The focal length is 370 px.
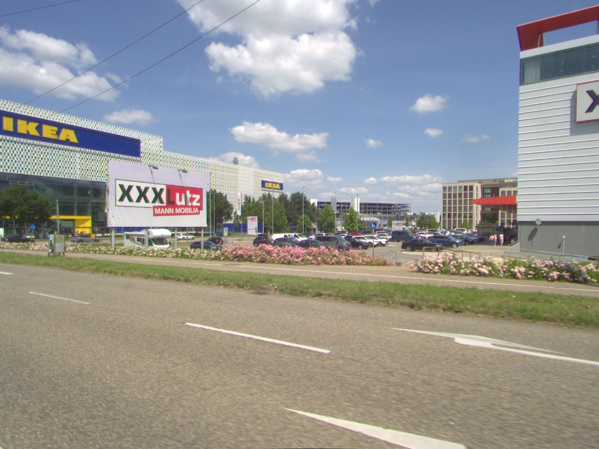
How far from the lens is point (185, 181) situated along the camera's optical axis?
1147 inches

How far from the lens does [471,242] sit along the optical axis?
53.2m

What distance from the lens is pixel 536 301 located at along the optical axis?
713cm

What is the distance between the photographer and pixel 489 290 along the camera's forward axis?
8.47 metres

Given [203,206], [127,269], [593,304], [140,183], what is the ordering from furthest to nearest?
[203,206] > [140,183] > [127,269] > [593,304]

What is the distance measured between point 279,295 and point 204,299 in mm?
1810

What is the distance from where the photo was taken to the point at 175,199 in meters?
28.4

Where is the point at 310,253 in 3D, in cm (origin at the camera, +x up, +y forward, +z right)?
(-130, 1675, 51)

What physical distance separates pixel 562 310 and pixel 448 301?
1.92 m

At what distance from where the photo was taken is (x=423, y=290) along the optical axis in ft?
27.6

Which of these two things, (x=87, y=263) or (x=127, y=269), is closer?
(x=127, y=269)

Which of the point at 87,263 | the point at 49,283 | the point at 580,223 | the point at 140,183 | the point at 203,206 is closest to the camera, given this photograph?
the point at 49,283

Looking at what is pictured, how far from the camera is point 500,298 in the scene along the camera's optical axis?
24.9 ft

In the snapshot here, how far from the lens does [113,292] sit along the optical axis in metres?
9.46

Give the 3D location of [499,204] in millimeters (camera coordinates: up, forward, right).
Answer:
(2571, 48854, 26966)

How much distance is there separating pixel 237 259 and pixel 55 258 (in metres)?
8.52

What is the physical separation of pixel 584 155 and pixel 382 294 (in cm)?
4907

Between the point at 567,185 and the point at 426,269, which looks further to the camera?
the point at 567,185

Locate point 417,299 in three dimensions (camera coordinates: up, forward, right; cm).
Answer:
(-153, 770, 252)

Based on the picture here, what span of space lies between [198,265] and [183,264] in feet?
2.40

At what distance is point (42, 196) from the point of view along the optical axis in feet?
266

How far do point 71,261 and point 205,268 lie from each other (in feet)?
22.5

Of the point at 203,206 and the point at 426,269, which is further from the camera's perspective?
the point at 203,206
